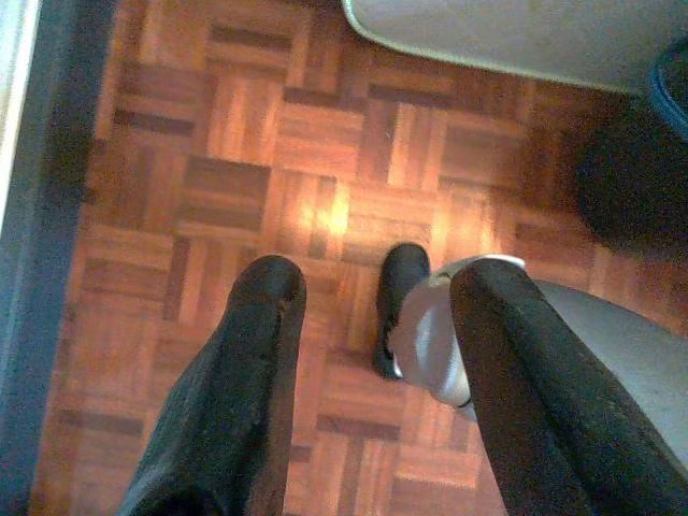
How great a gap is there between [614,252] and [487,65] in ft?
1.129

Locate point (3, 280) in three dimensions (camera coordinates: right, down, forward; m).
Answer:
(-0.440, 0.028, 0.556)

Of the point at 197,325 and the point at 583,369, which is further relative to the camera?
the point at 197,325

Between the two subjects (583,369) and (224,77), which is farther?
(224,77)

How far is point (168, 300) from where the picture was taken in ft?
2.168

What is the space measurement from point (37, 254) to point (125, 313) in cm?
14.2

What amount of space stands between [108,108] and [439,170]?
1.709 feet

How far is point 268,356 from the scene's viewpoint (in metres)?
0.065

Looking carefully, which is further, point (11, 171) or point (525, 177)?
point (525, 177)

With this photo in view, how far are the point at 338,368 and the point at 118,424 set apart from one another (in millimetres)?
340

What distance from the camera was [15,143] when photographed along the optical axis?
1.815 feet

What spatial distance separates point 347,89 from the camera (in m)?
0.668

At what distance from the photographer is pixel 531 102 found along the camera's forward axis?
66.2 centimetres

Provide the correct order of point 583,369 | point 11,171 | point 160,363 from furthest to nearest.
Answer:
point 160,363 > point 11,171 > point 583,369

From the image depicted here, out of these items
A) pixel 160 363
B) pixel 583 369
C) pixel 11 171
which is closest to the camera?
pixel 583 369

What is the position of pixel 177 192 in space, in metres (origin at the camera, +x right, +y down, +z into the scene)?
(-0.258, -0.098, 0.664)

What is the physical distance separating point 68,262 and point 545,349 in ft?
2.459

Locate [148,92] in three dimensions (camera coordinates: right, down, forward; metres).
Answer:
(-0.308, -0.255, 0.675)

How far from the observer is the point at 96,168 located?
2.202 ft

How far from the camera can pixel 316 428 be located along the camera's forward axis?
0.664m

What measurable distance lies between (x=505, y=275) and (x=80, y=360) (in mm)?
733

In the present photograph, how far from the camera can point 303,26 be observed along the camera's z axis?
2.183ft

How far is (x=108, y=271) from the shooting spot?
2.170ft
